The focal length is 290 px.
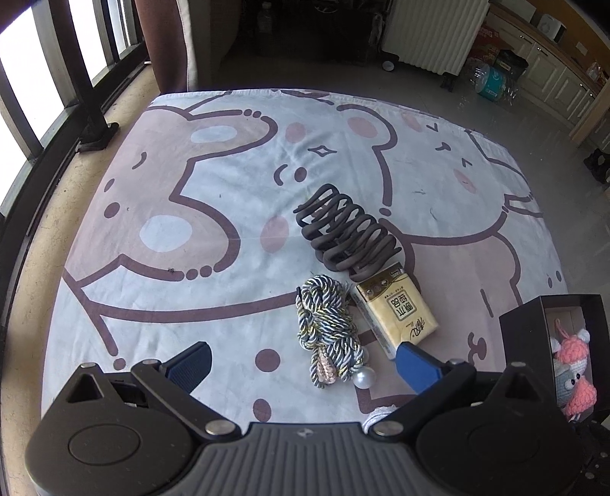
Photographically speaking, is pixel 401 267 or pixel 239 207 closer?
pixel 401 267

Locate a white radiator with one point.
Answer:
(431,34)

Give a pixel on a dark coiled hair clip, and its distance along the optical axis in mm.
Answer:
(347, 228), 255 mm

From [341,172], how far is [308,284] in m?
0.179

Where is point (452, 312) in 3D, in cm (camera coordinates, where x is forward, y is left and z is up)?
(27.6, -16.0, -3.6)

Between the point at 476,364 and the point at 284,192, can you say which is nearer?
the point at 476,364

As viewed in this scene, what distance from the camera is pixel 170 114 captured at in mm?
365

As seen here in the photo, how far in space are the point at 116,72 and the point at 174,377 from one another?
0.651m

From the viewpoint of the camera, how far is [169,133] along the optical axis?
0.348 m

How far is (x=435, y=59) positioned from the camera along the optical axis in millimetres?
787

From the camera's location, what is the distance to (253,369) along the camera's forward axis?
23.5 cm

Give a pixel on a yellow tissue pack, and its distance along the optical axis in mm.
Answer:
(396, 311), 239 mm

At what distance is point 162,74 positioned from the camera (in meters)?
0.399

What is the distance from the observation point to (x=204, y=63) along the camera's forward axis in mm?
471

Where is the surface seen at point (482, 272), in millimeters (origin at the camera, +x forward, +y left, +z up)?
(302, -221, 7)

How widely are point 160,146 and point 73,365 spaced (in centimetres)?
30.7

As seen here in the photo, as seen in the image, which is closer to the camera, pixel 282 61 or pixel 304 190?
pixel 304 190

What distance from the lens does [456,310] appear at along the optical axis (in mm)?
277

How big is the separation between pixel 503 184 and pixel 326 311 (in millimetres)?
414

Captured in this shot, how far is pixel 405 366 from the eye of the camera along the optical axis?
0.126 m
